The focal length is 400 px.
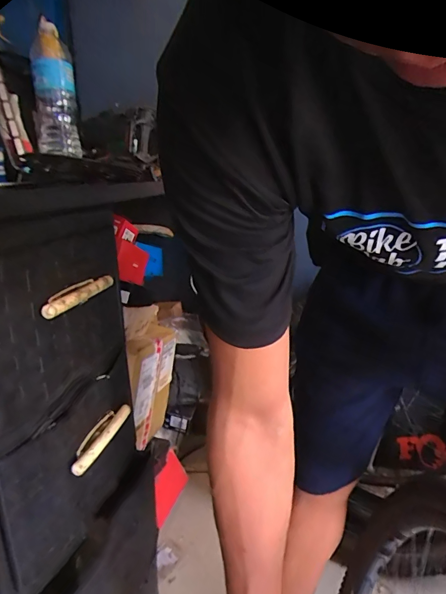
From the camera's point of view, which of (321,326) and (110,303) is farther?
(110,303)

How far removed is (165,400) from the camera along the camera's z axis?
106.1cm

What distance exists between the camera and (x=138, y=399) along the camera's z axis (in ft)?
2.780

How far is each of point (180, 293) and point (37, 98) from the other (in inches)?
25.26

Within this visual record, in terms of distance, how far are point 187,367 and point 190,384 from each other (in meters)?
0.048

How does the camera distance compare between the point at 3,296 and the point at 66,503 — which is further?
the point at 66,503

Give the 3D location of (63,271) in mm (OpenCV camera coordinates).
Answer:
(-194, -31, 489)

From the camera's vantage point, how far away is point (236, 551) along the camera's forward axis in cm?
37.6

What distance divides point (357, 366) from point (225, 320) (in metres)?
0.296

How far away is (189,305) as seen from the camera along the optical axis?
129.3 cm

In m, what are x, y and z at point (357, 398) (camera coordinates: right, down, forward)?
(0.184, 0.139, 0.546)

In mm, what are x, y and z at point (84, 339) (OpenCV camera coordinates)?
(-187, 57, 541)

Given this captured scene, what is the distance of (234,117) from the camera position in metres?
0.234

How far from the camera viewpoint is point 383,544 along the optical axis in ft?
1.937

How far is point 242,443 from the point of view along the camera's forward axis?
1.189 ft

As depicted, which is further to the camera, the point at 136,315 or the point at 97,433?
the point at 136,315

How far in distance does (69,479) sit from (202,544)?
0.618 meters

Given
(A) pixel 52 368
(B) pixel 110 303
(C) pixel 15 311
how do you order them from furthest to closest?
1. (B) pixel 110 303
2. (A) pixel 52 368
3. (C) pixel 15 311

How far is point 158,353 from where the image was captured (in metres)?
0.921

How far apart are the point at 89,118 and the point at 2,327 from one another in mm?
831

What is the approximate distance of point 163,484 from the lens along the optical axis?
3.279 ft

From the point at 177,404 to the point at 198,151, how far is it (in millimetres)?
958

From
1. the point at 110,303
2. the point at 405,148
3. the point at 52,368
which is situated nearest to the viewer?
the point at 405,148
